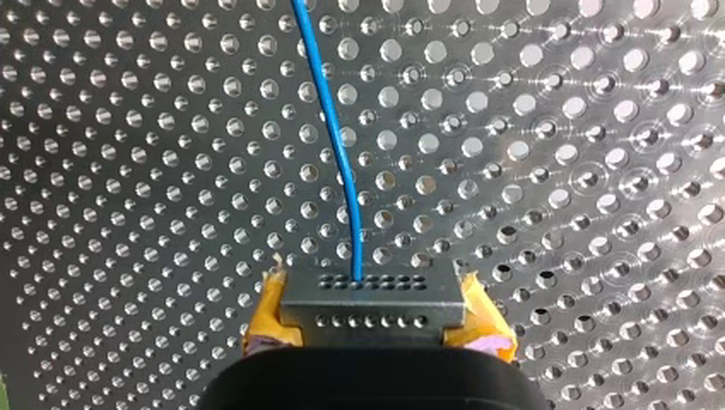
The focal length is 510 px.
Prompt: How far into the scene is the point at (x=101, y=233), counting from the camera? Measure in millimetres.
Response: 312mm or so.

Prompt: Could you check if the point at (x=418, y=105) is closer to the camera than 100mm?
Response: no

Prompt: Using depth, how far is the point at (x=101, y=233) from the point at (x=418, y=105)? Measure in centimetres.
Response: Best guess: 20.8cm.

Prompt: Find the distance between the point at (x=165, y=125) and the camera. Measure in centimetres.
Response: Close to 27.7cm.

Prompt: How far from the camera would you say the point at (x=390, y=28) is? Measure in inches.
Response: Looks like 9.0in.

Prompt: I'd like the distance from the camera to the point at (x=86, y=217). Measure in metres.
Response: I'd estimate 0.313m.

